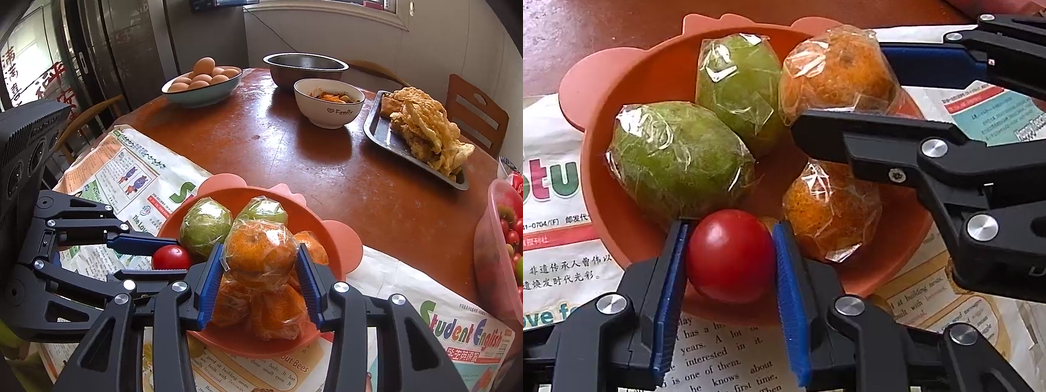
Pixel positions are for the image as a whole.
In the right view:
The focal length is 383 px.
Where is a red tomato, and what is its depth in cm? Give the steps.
Location: (730, 256)
Endpoints: (731, 209), (731, 303)
Span in the image = 303 − 209 = 94 px
Real span ≈ 2.8 cm
Depth = focal length × real span ÷ span in the image = 383 × 2.8 ÷ 94 = 11.4 cm
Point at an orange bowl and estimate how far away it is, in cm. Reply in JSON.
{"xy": [626, 205], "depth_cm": 12.9}
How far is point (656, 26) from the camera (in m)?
0.208
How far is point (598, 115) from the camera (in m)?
0.137
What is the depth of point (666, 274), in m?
0.091
